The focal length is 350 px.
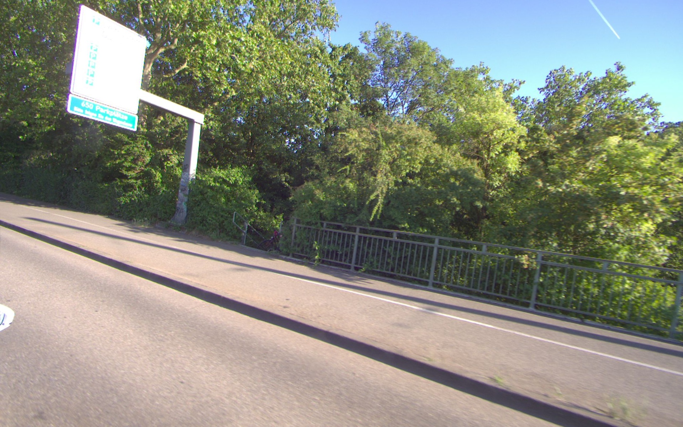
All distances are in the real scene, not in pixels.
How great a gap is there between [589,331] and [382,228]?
5.08 metres

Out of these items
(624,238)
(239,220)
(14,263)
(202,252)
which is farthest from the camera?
(239,220)

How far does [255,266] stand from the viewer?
857 centimetres

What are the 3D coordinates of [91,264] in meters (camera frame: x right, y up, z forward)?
(-5.12, -0.82, 7.15)

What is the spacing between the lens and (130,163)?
1460 centimetres

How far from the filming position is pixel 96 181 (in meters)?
17.2

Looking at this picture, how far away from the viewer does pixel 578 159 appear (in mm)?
7974

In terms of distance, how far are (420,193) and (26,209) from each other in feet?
53.3

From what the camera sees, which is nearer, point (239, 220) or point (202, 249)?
point (202, 249)

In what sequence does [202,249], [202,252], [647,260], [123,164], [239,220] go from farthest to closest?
[123,164] > [239,220] > [202,249] > [202,252] > [647,260]

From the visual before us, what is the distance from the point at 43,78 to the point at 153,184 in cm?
653

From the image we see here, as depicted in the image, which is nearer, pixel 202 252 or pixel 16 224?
pixel 202 252

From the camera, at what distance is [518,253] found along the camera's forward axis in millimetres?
7845

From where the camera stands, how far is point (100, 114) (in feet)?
36.0

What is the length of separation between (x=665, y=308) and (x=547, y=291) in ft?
5.92

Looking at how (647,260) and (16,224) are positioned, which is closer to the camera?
(647,260)

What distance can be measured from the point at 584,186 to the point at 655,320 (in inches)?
116

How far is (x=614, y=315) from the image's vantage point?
6940mm

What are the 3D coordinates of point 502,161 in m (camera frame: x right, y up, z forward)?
(5.31, 1.99, 11.66)

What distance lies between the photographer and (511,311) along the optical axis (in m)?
6.91

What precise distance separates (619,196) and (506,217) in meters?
5.80

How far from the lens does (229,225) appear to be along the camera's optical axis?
495 inches

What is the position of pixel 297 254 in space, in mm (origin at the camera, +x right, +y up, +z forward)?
(-1367, -913, 10583)
